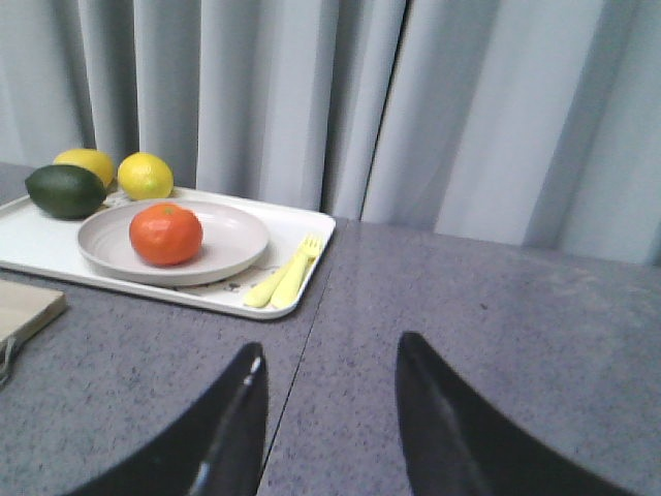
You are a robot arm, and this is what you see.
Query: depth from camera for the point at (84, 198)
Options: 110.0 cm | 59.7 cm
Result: 59.7 cm
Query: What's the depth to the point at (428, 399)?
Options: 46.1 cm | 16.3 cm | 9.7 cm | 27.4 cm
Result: 9.7 cm
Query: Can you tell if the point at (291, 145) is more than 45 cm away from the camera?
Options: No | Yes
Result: Yes
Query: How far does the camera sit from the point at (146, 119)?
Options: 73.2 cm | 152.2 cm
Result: 73.2 cm
